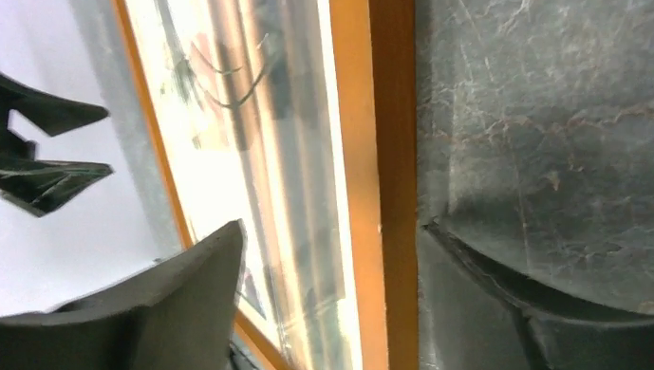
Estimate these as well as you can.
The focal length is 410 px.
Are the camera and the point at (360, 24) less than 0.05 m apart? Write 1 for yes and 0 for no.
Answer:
0
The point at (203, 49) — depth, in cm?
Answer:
It's about 25.3 cm away.
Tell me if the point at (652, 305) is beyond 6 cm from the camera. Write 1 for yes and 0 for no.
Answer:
1
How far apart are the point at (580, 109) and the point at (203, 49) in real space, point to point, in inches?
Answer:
I'd say 8.5 in.
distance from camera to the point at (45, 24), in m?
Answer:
About 0.708 m.
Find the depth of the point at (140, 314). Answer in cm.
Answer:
Roughly 7.0 cm.
